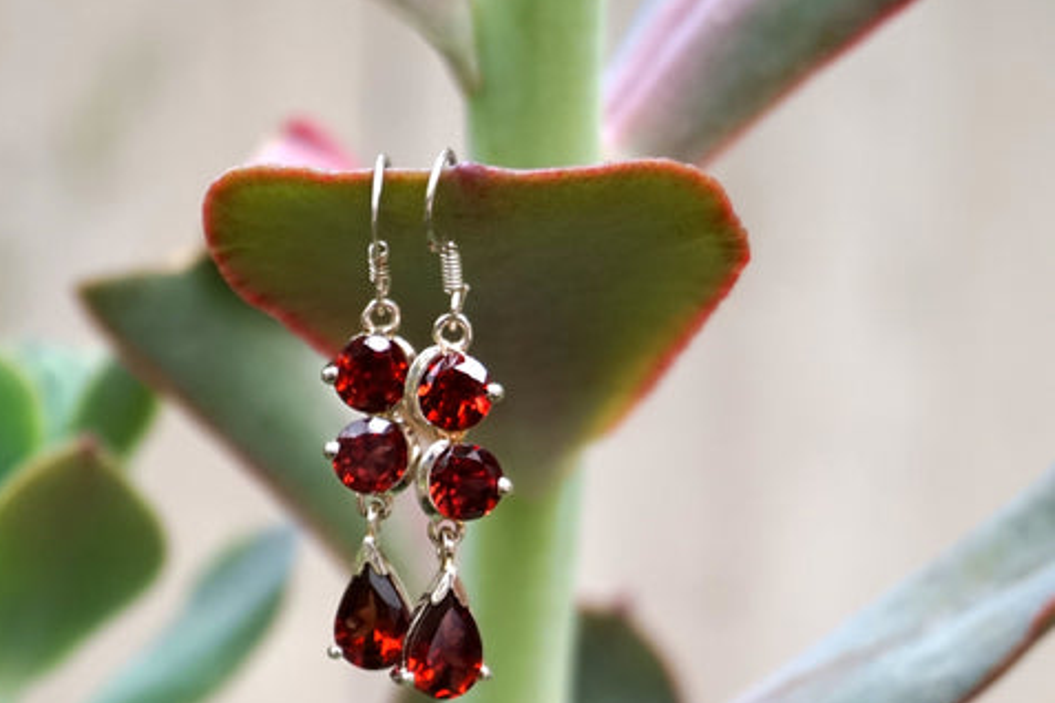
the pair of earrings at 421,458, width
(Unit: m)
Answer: 0.013 m
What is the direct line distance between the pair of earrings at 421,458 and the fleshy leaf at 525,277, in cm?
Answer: 2.1 cm
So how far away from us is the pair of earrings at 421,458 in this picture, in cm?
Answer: 23.8 cm
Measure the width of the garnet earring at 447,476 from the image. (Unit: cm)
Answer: 0.7 cm
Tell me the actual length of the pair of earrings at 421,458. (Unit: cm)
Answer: 4.1 cm
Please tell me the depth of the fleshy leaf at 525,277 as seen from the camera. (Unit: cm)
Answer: 22.3 cm
